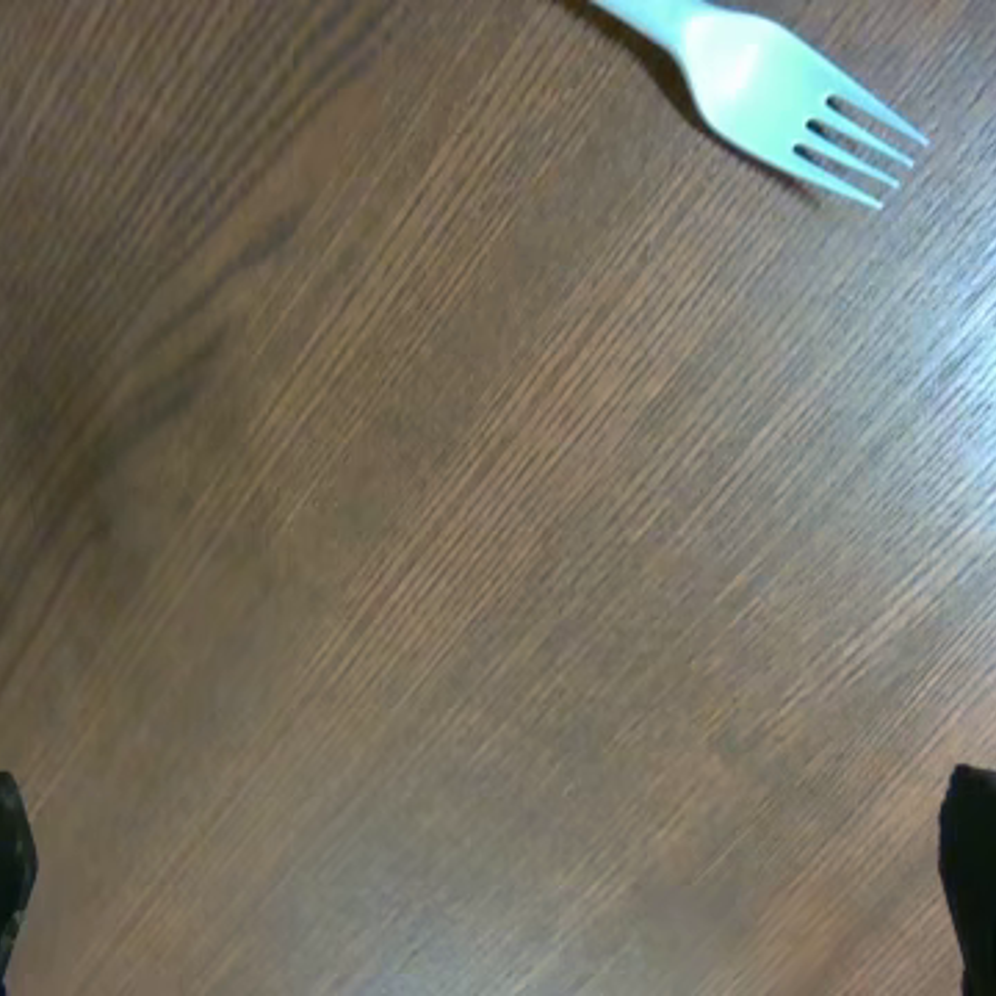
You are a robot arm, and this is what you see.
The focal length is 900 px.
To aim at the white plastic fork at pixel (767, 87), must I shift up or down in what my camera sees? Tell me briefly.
Up from the camera's view.
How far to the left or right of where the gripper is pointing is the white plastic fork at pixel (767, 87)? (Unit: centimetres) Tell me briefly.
Probably 6.9 centimetres right.
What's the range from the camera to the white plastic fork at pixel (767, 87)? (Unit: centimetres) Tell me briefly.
20.5 centimetres.
